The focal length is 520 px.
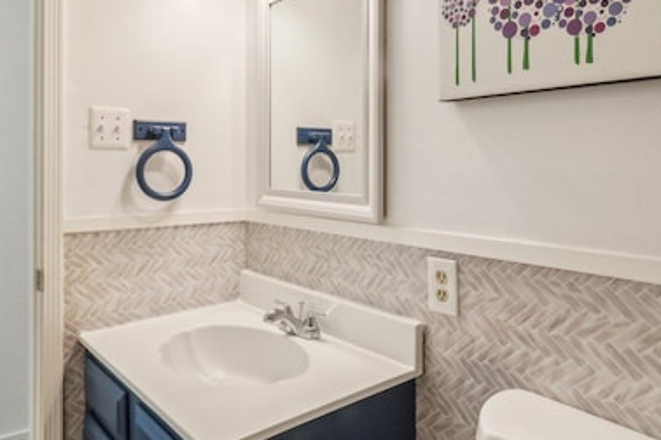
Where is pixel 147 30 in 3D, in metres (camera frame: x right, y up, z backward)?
(-0.55, 0.57, -1.50)

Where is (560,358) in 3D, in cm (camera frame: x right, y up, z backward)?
(41, -25, -98)

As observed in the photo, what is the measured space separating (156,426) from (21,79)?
183 cm

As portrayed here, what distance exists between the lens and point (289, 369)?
4.47 ft

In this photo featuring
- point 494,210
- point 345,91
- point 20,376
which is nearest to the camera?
point 494,210

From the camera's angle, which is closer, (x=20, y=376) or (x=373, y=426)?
(x=373, y=426)

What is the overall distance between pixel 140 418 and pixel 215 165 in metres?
0.82

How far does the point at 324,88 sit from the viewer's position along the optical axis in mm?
1422

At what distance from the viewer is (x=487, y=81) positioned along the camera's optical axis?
103cm

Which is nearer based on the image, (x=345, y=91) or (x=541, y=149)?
(x=541, y=149)

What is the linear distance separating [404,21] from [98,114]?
0.87m

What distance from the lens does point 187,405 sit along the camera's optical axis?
39.6 inches

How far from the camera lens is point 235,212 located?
1.73 meters

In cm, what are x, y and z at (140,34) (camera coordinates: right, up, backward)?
(-56, 55, -149)

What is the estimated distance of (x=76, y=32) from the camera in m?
1.38

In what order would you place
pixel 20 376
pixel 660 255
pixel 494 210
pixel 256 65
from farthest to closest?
1. pixel 20 376
2. pixel 256 65
3. pixel 494 210
4. pixel 660 255

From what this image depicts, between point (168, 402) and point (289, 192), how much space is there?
28.1 inches

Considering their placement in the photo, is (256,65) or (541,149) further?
(256,65)

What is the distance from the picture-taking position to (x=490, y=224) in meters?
1.07

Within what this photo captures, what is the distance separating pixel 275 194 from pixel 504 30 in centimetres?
84

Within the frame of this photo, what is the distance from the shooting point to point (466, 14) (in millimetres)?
1055

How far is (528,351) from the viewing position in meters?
1.02

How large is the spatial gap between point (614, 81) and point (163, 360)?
1165 mm
